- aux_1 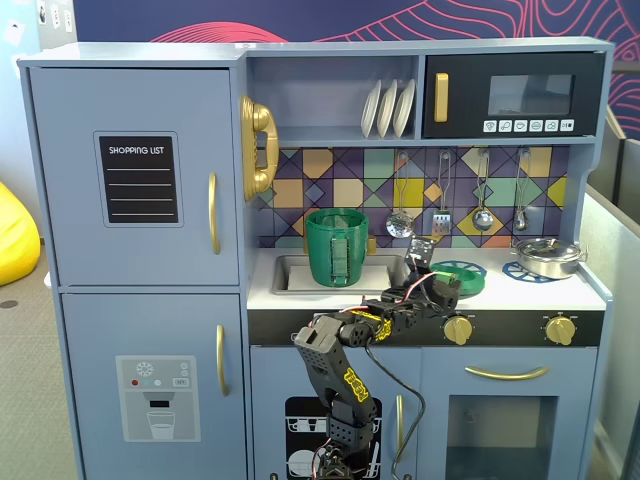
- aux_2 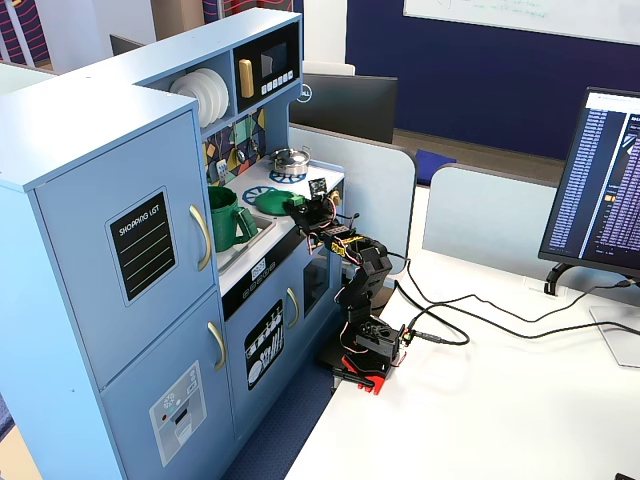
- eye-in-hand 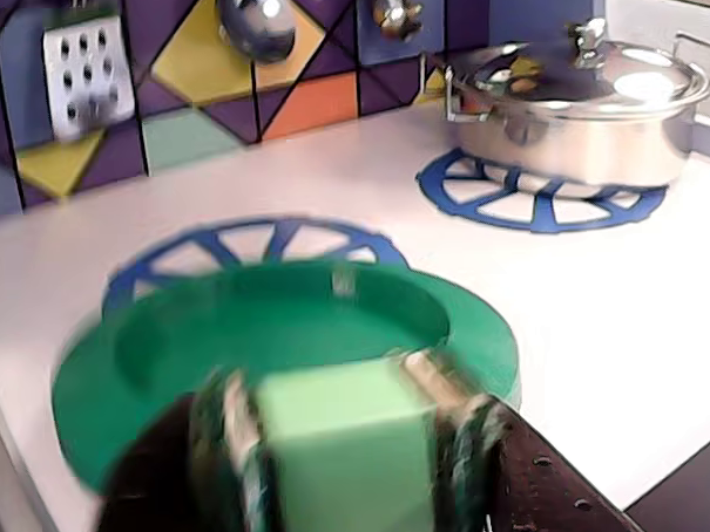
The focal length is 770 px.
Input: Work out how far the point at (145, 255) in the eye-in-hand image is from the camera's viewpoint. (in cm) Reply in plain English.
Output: It's 27.9 centimeters away.
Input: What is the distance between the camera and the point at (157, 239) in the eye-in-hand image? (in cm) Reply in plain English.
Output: It's roughly 29.0 centimeters from the lens.
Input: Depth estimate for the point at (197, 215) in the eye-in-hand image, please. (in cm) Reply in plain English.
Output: Roughly 30.9 centimeters.
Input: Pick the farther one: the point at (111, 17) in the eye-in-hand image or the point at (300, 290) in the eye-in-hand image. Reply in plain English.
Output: That would be the point at (111, 17) in the eye-in-hand image.
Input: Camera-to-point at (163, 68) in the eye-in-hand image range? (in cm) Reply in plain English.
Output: The depth is 32.8 centimeters.
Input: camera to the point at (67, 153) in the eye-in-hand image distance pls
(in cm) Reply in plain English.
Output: It's roughly 31.9 centimeters from the lens.
